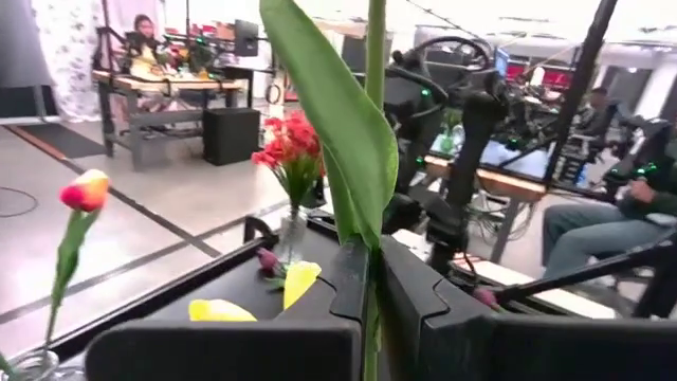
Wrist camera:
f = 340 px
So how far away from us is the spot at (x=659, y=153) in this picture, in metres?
1.503 m.
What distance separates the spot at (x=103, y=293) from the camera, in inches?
68.7 in.
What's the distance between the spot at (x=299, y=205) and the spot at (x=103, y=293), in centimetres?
159.8 cm.
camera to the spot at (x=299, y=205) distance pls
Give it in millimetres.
730 mm.
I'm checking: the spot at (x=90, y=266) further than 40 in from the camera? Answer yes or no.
Yes.
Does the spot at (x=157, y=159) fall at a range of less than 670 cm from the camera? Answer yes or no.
Yes.
